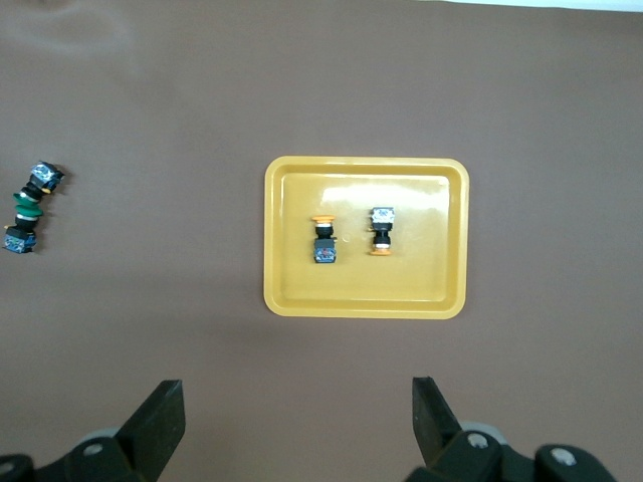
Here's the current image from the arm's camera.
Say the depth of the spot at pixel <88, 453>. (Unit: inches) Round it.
4 in.
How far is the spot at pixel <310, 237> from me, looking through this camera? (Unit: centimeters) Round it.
67 cm.
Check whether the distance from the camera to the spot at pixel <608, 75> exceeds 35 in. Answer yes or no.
No.
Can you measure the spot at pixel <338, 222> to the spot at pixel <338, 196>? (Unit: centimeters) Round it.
4 cm.
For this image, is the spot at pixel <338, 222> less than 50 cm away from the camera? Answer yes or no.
No.
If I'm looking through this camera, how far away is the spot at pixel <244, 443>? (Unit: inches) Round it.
27 in.
